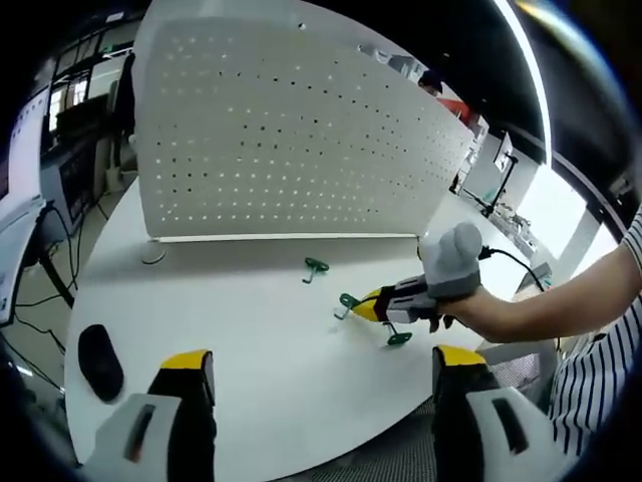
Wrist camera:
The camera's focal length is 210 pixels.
Prompt: Where along the depth axis is the point at (319, 168), counting from the camera? Roughly is fine.
Response: Around 34 centimeters

Prompt: Is the camera more than 80 centimeters away from the point at (262, 255)? (Y/N)
Response: N

Prompt: With the point at (450, 383) as zero, what's the depth of the point at (341, 301)? Roughly is fine.
Response: Around 26 centimeters

